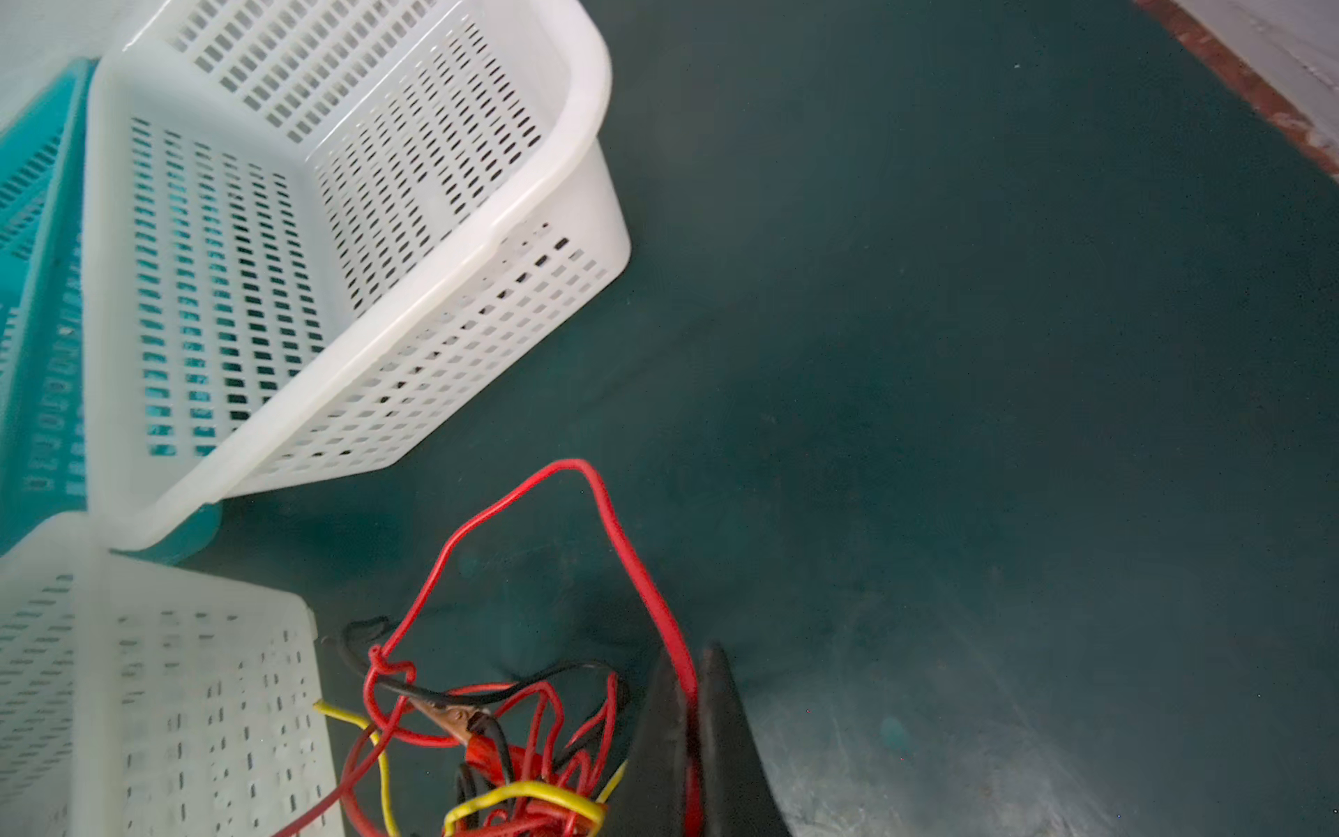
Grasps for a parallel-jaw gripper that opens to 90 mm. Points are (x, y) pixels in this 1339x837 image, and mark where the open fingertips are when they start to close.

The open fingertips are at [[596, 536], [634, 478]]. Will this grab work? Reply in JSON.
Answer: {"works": true}

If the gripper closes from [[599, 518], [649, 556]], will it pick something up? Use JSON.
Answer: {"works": false, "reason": "finger_hits_object"}

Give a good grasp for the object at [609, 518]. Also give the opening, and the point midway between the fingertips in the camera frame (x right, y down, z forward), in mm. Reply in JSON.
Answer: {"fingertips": [[606, 568], [640, 506]], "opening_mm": 28, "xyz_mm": [-29, 53, 199]}

